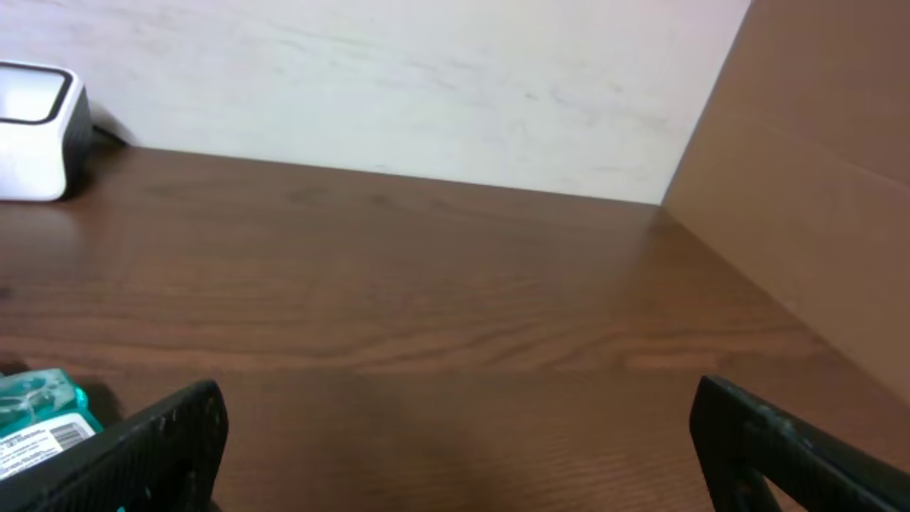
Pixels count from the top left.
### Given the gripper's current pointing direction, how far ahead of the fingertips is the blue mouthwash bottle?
8.5 cm ahead.

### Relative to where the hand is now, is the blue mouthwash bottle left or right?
That's left.

